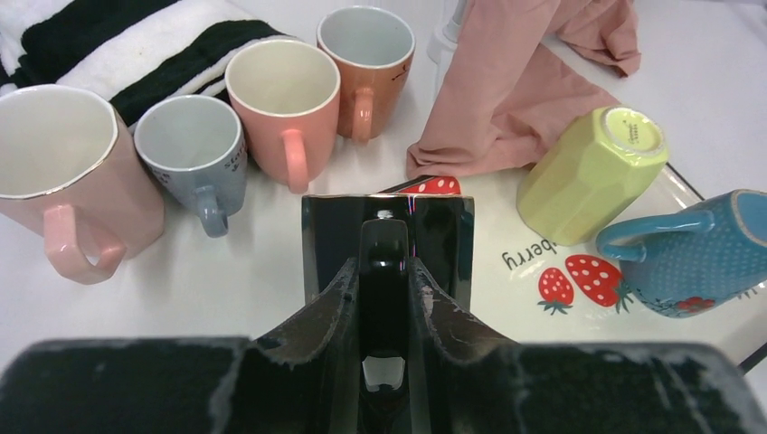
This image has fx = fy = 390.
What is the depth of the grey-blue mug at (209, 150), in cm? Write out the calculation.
Actual size ≈ 6.7 cm
Edge pixels: (167, 189), (240, 123)
Size in pixels = √((240 − 167)² + (189 − 123)²) = 98 px
Depth = focal length × actual size / size in pixels = 390 × 6.7 / 98 = 26.7 cm
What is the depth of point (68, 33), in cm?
34.5
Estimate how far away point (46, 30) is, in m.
0.34
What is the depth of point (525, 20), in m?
0.24
